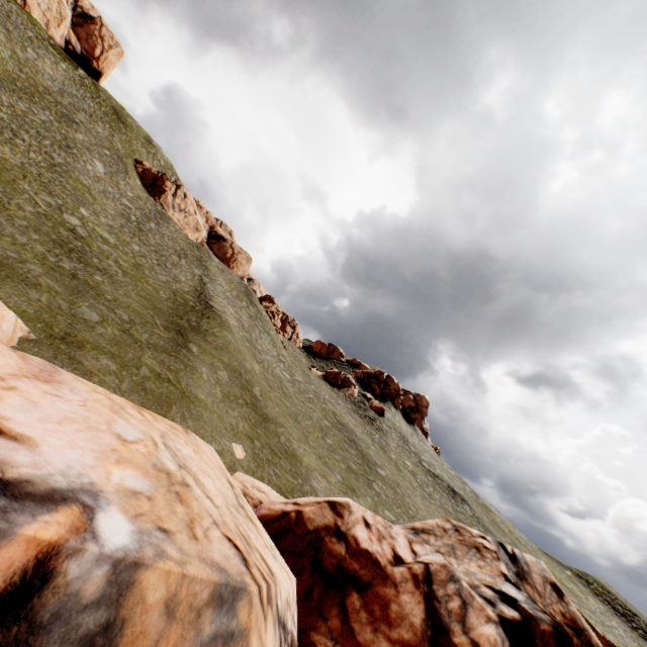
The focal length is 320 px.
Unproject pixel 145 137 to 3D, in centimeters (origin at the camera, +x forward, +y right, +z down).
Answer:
(6694, -3692, -3838)

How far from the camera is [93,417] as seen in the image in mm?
3906

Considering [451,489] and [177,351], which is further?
[451,489]

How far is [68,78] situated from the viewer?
50.4m

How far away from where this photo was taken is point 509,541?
44344 millimetres

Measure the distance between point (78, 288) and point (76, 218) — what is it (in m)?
11.1

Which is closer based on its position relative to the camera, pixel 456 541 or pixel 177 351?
pixel 456 541

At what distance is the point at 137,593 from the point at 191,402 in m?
15.4

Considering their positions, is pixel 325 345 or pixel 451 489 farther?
pixel 325 345

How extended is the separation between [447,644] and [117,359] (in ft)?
52.2

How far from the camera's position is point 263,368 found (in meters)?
31.7

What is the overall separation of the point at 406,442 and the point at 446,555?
41.8 metres

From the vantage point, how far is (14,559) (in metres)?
1.88

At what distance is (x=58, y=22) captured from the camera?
54.4 meters

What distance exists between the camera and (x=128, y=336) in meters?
17.8

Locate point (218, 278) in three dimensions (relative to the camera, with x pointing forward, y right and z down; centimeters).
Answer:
(4506, -1457, -627)

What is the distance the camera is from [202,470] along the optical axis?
193 inches

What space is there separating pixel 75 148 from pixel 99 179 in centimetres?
369

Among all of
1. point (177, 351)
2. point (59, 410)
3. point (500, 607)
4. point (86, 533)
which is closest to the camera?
point (86, 533)

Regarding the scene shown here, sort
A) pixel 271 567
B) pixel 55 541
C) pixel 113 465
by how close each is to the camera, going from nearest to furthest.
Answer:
pixel 55 541
pixel 113 465
pixel 271 567

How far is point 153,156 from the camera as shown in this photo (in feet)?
217

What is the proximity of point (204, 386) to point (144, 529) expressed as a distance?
17667 millimetres

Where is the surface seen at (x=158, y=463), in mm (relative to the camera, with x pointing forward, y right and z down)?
(4012, -2050, 1736)
